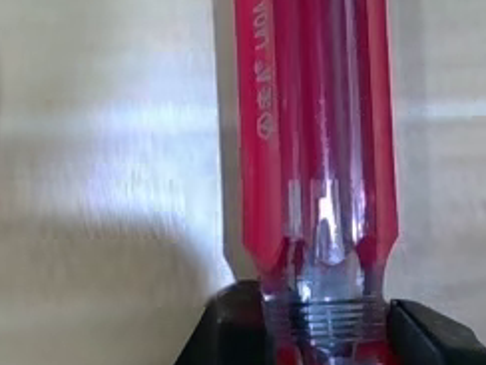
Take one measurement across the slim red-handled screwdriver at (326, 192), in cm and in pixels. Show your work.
Physical span ≈ 2.1 cm
Opposite edges: (244, 196), (393, 190)
Span in pixels = √((393 - 244)² + (196 - 190)²) = 149 px
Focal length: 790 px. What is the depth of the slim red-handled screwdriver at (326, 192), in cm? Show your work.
Depth = focal length × physical span / span in pixels = 790 × 2.1 / 149 = 11.1 cm
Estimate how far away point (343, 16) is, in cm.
10.7
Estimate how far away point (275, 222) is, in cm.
10.8
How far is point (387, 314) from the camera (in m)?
0.114
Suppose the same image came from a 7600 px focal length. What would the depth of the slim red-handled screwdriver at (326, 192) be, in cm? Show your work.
Depth = focal length × physical span / span in pixels = 7600 × 2.1 / 149 = 107.1 cm
